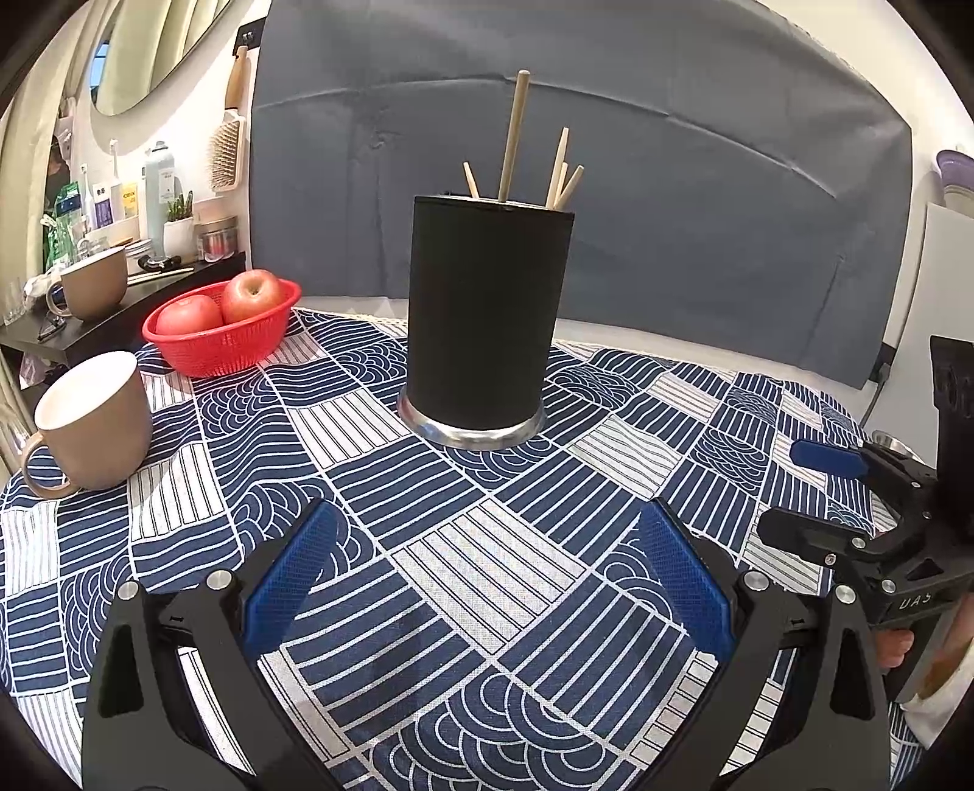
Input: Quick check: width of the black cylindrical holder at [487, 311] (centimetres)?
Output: ~9.7 cm
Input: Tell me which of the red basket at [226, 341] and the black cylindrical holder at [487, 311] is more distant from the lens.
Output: The red basket
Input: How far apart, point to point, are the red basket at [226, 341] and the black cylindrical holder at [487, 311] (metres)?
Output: ~0.229 m
